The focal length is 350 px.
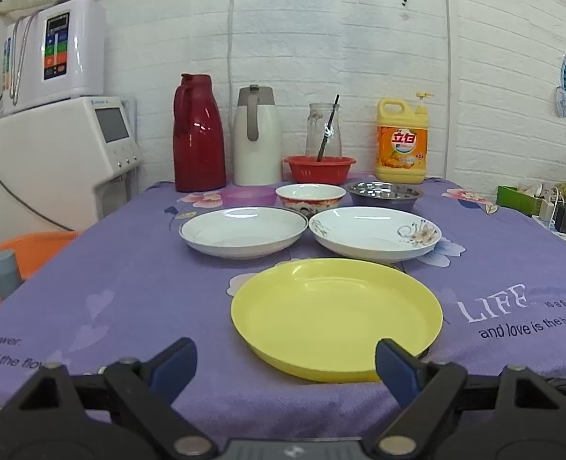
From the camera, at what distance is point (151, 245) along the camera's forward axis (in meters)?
0.48

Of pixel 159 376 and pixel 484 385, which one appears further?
pixel 159 376

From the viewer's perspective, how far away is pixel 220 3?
854 millimetres

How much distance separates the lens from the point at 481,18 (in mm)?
866

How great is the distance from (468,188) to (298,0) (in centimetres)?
80.5

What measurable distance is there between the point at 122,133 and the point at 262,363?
33.57 inches

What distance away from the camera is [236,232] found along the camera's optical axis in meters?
0.50

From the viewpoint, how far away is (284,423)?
0.20 metres

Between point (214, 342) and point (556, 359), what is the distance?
294 mm

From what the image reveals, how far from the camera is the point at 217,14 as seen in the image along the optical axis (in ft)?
2.84

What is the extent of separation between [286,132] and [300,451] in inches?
38.78

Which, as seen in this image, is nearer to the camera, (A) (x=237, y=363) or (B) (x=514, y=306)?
(A) (x=237, y=363)

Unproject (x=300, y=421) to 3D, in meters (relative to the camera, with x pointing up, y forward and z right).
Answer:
(-0.119, 0.195, 0.010)

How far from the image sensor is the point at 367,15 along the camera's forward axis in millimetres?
877

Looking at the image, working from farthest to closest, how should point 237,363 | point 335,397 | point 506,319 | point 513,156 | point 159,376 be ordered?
1. point 513,156
2. point 506,319
3. point 237,363
4. point 335,397
5. point 159,376

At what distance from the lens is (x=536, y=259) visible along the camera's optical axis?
0.41 meters

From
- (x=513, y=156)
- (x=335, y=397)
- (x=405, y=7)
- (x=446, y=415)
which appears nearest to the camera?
(x=446, y=415)

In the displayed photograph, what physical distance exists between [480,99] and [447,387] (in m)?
1.17

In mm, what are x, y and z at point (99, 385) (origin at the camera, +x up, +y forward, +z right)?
(-43, 83, -53)

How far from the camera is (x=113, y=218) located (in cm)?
62.0

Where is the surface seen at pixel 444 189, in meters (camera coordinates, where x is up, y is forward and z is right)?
(0.114, 0.856, 0.428)

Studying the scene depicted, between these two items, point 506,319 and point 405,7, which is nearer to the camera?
point 506,319

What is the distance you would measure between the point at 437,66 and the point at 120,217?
3.198 ft
